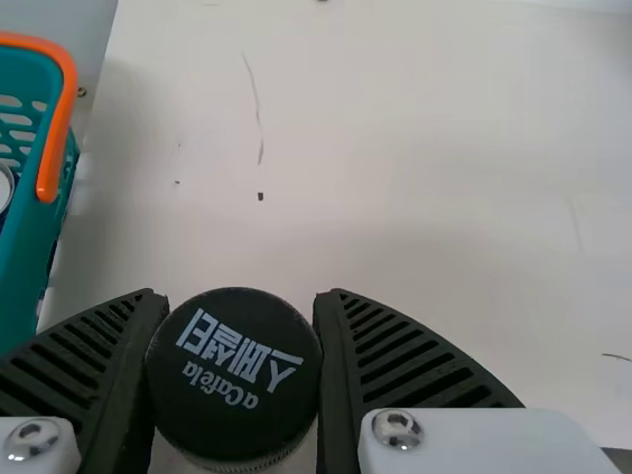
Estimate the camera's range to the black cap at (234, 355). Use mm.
Estimated at 93 mm.
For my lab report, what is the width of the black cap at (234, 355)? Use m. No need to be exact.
Around 0.04 m across.
